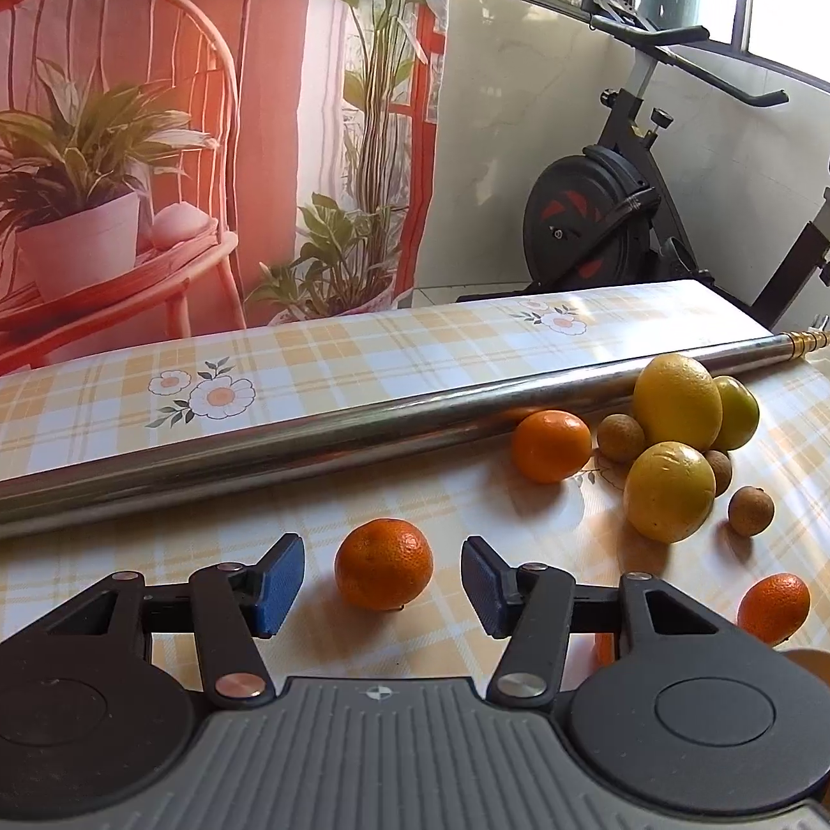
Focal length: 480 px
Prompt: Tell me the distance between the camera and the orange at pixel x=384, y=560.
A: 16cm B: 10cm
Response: A

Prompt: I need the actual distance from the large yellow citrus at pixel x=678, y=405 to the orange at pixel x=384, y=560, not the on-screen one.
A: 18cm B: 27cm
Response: A

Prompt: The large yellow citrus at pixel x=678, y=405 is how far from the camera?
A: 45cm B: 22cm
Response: B

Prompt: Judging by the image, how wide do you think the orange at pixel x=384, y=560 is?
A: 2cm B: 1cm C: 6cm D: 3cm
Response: D

